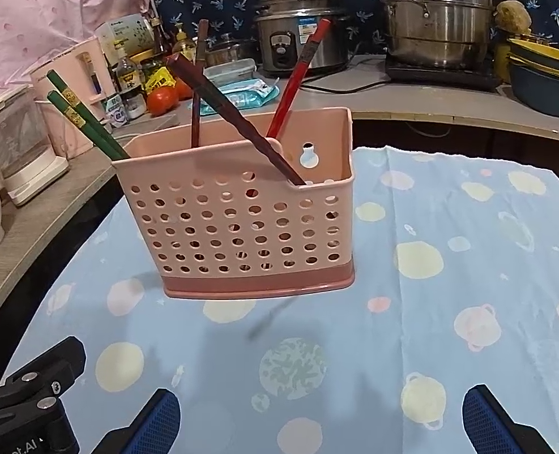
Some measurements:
Checking: how far is the spot at pixel x=318, y=20 from my camera right now?
about 801 mm

Tell me how far into the scene the spot at pixel x=206, y=16 sits, measured from the camera.
about 1123 mm

How far away does the spot at pixel x=288, y=395 sit from the point where this was shot?
about 227 mm

Estimate, in the real 3D scene, the distance from the spot at pixel x=256, y=408 to the spot at pixel x=206, y=16.
about 1316 mm

